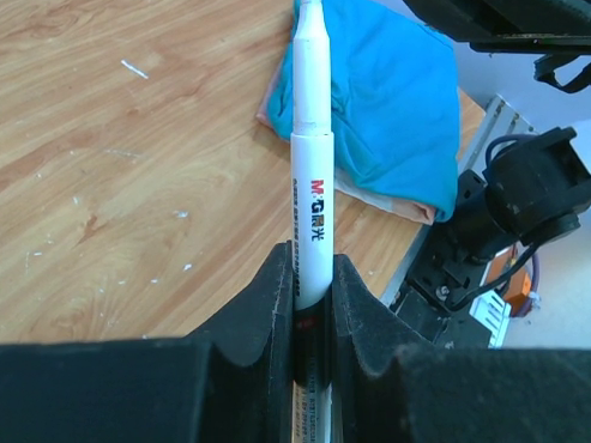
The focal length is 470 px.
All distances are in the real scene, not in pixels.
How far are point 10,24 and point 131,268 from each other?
0.226 meters

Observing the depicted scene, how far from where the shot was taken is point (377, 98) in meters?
0.499

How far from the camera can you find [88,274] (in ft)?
1.031

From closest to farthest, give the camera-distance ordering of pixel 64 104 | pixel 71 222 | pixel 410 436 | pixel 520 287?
pixel 410 436, pixel 71 222, pixel 64 104, pixel 520 287

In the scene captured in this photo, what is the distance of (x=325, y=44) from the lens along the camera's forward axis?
9.6 cm

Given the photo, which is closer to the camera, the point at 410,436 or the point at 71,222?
the point at 410,436

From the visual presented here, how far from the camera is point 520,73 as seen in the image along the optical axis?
2.159 feet

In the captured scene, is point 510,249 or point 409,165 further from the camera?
point 510,249

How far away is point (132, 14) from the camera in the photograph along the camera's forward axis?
43.6 cm

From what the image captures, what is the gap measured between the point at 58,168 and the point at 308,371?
287mm

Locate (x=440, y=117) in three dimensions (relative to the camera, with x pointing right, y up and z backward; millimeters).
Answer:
(169, 121, -533)

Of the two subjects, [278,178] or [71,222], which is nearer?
[71,222]

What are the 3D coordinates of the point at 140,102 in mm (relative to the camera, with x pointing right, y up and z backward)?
(-130, 101, -395)

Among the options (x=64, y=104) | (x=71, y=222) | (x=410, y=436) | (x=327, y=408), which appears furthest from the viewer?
(x=64, y=104)

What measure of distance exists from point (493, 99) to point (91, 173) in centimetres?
58.3

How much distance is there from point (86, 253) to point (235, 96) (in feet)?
0.678

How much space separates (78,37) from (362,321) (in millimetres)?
405

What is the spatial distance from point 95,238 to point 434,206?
30.2cm

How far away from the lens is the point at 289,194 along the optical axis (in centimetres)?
42.1

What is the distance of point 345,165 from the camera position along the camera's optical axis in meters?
0.417

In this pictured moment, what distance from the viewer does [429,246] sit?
1.507 feet

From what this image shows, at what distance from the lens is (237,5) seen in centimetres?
51.2

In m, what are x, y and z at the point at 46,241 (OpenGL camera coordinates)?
(-0.162, -0.013, -0.311)
